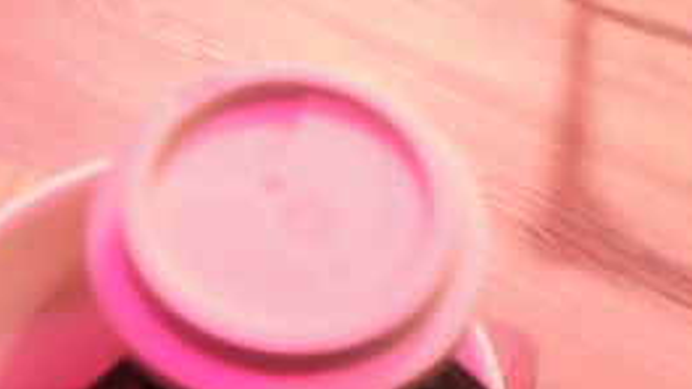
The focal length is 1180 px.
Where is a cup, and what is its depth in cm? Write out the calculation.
Position in the image: (290, 232)
Endpoints: (165, 387), (426, 127)
Size in pixels = √((426 − 165)² + (387 − 127)²) = 368 px
Physical size ≈ 3.1 cm
Distance from the camera = focal length × physical size ÷ size in pixels = 1180 × 3.1 ÷ 368 = 9.9 cm
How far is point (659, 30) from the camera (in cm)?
128.0
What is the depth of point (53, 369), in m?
0.194
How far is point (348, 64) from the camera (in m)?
1.199
